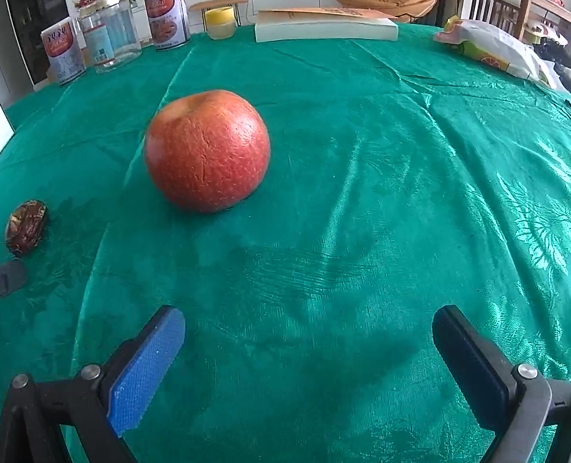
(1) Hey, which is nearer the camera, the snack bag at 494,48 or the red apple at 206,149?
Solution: red apple
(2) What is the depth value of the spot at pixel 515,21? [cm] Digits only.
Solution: 100.7
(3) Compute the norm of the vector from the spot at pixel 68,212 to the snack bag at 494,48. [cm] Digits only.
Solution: 51.6
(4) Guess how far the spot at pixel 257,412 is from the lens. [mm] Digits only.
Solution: 99
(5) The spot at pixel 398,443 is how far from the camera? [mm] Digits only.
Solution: 86
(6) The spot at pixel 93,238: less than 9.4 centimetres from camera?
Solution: No.
